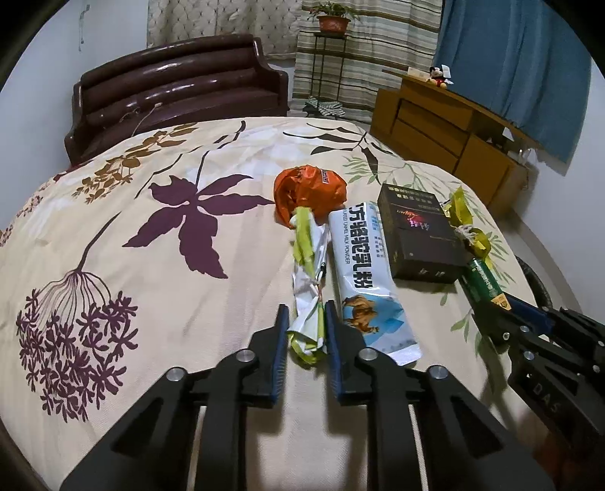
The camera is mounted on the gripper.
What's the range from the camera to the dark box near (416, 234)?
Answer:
~149 millimeters
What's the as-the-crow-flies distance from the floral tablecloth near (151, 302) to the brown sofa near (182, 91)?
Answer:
~2170 millimeters
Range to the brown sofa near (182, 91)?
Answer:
~1420 millimeters
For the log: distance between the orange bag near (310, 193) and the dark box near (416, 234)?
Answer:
~79 millimeters
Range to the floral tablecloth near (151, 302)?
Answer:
~119 millimeters
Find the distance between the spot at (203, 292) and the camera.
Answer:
~129 millimeters
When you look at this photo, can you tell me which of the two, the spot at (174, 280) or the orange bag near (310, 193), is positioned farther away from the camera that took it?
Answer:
The orange bag near (310, 193)
